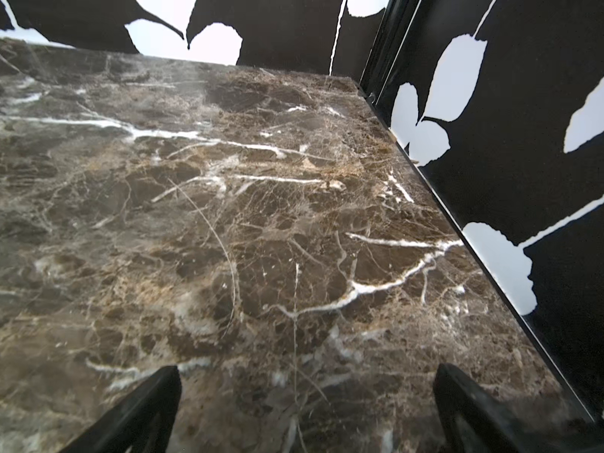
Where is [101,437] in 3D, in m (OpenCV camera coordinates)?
(-0.050, 0.049, 0.062)

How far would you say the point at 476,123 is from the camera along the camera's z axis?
298 mm

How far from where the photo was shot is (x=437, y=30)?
13.33 inches

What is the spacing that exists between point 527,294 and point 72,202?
410mm

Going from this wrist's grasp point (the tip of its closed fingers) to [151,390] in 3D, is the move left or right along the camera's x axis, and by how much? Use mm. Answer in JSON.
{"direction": "left", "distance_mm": 48}

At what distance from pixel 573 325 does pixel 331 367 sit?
0.778 ft

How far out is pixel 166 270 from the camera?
16.8 cm

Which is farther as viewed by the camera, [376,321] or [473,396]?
[376,321]

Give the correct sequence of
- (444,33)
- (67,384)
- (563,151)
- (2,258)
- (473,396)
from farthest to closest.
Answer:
1. (444,33)
2. (563,151)
3. (2,258)
4. (67,384)
5. (473,396)

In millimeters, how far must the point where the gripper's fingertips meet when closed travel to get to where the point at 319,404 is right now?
64

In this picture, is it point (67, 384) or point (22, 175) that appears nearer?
point (67, 384)

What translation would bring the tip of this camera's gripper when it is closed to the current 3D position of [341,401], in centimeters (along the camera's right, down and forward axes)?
(2.2, 4.1, 5.1)

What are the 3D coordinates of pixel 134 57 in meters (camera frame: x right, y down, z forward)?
(-0.201, -0.188, 0.309)

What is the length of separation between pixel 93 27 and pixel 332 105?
0.306 metres

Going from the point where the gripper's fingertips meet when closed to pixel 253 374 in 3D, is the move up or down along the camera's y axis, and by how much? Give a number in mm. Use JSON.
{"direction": "down", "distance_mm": 26}

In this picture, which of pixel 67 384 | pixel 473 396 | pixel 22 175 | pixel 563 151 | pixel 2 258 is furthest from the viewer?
pixel 563 151

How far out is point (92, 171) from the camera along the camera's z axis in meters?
0.201

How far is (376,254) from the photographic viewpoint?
0.214m

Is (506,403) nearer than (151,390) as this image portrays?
No

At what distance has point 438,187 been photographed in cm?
35.6

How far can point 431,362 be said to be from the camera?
0.169 m

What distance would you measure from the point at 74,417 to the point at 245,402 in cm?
7.9

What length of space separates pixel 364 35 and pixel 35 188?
439mm

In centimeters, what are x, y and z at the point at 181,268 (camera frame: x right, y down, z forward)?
(-8.1, 2.6, 17.1)

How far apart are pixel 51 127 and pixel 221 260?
0.618ft

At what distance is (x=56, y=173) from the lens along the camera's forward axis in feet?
0.634

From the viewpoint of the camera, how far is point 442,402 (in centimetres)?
8.7
